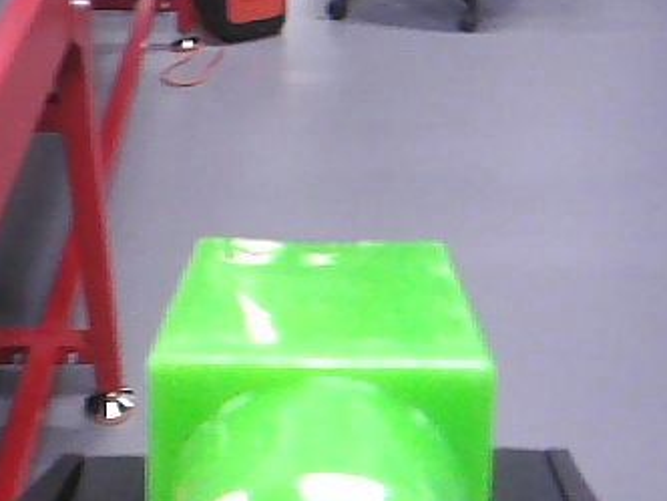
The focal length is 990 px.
How far does the bright green block seen at (320,343) lie from the point of view of this shot?
[A] 6.5 cm
[B] 10.0 cm
B
Check whether the distance from the camera to the point at (328,485) is below 6 cm.
[A] No
[B] Yes
A
What depth does the camera see the point at (137,467) at?
[A] 11.7 cm
[B] 20.7 cm
A
Distance from camera: which is greater, the point at (332,224) or the point at (561,121)?
[A] the point at (332,224)
[B] the point at (561,121)
B
